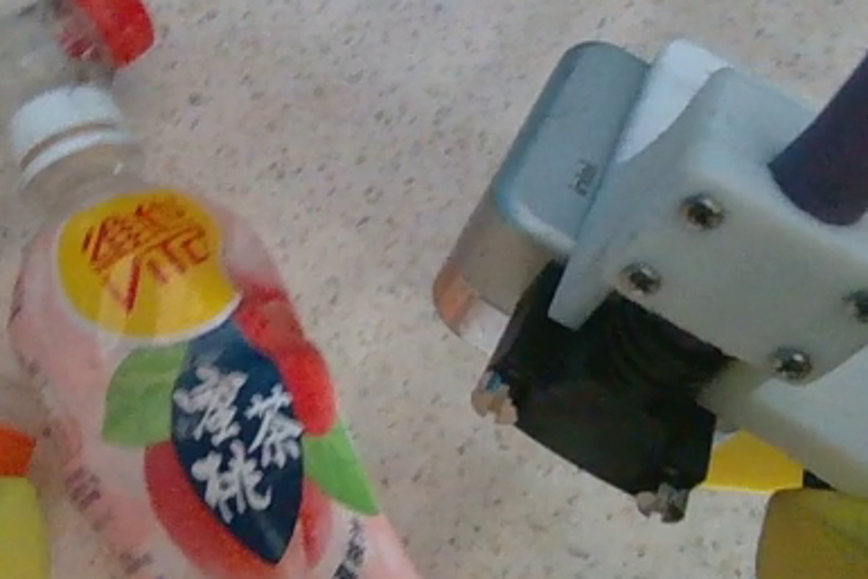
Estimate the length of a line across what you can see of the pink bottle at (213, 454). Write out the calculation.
True span ≈ 5.9 cm
Edge pixels: (90, 518), (332, 393)
Span in the image = √((332 - 90)² + (518 - 393)²) = 272 px
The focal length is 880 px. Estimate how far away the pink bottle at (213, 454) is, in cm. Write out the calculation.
Depth = focal length × true span / span in the image = 880 × 5.9 / 272 = 19.1 cm
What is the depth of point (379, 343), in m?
0.267
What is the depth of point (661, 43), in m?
0.345
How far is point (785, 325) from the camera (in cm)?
7.3
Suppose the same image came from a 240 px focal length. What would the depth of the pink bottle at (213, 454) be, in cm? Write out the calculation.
Depth = focal length × true span / span in the image = 240 × 5.9 / 272 = 5.2 cm
